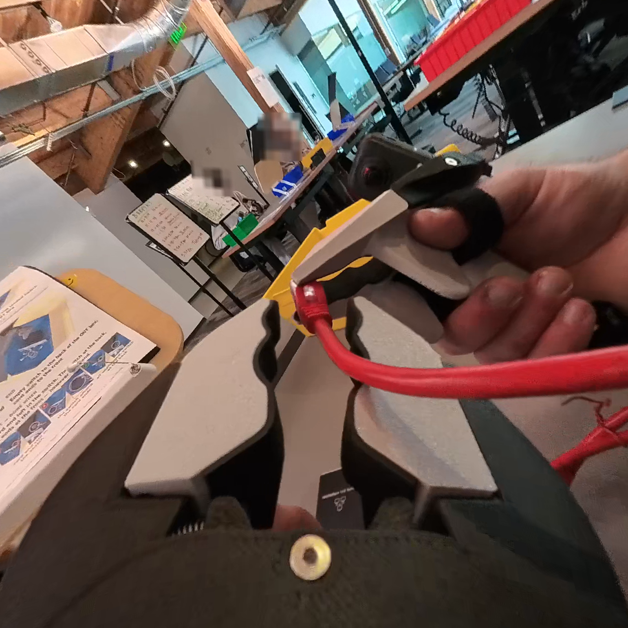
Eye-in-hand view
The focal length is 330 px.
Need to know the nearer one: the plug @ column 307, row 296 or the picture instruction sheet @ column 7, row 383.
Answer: The plug.
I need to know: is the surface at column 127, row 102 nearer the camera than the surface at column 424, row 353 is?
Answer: No.
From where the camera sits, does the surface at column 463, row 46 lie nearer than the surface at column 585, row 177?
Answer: No.
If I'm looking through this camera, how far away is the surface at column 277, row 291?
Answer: 21.5 inches.
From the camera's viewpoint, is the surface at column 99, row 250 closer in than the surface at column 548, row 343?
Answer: No.
